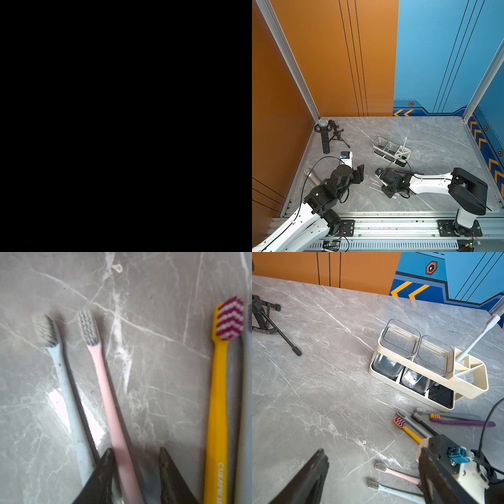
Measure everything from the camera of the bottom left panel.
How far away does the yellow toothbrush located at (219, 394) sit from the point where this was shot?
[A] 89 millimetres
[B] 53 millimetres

[A] 89 millimetres

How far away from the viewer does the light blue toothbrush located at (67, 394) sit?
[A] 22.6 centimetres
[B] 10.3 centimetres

[B] 10.3 centimetres

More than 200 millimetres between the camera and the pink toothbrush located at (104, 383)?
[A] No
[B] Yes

[A] No

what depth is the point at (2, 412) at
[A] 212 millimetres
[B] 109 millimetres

[B] 109 millimetres

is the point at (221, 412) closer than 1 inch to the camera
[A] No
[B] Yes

[A] No

